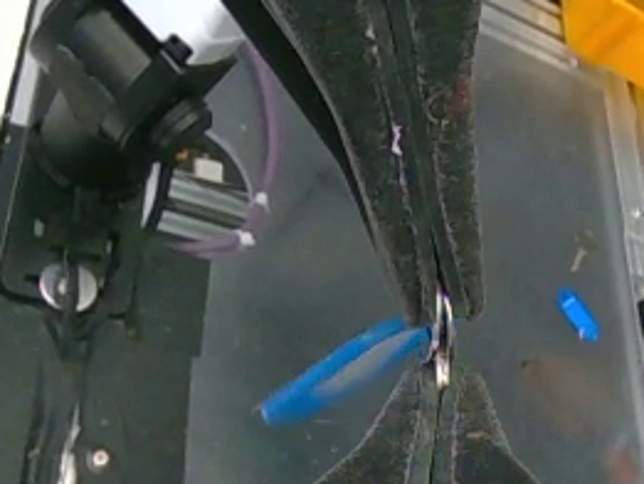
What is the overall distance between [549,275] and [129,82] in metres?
0.406

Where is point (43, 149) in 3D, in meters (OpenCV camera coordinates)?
(-0.153, -0.051, 0.575)

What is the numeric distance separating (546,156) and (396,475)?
30.15 inches

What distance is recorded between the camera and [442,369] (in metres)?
0.141

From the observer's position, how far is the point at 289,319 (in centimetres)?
62.4

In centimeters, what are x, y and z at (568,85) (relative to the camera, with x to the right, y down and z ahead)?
(23.5, -15.0, 90.2)

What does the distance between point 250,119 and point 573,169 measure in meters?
0.314

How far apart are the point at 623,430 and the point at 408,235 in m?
0.645

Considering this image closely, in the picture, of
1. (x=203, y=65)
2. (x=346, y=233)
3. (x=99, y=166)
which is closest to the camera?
(x=203, y=65)

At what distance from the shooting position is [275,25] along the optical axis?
0.152m

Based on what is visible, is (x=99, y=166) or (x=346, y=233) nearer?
(x=99, y=166)

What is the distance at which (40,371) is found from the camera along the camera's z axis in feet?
1.752

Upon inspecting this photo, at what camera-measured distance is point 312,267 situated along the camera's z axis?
2.134 feet

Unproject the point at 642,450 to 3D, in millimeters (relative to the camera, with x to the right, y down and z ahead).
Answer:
(250, 163, 723)

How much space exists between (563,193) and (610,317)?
118mm

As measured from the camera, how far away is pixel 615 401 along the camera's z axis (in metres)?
0.734

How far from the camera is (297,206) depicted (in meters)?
0.670

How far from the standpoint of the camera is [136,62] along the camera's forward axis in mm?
478

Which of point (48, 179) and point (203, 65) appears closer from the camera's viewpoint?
point (203, 65)

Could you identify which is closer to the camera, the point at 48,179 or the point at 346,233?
the point at 48,179

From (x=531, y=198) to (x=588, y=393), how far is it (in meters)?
0.173

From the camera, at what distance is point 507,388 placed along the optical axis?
68.4 centimetres

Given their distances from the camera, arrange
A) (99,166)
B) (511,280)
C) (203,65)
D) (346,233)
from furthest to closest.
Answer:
(511,280)
(346,233)
(99,166)
(203,65)
